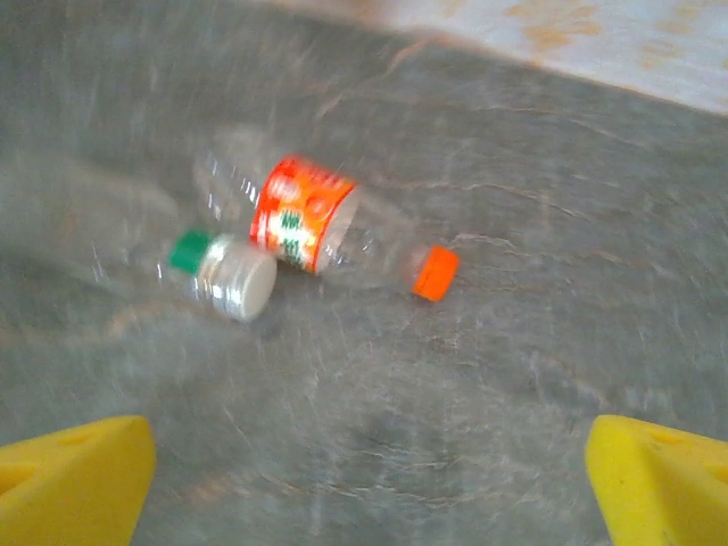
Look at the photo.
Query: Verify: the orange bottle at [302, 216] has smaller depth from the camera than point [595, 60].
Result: yes
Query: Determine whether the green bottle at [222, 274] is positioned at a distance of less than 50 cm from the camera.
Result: yes
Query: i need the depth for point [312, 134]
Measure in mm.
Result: It's 315 mm away.
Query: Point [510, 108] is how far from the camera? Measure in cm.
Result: 31.9 cm, roughly.
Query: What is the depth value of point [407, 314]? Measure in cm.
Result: 26.8 cm, roughly.
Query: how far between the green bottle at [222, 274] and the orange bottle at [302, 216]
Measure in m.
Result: approx 0.051 m
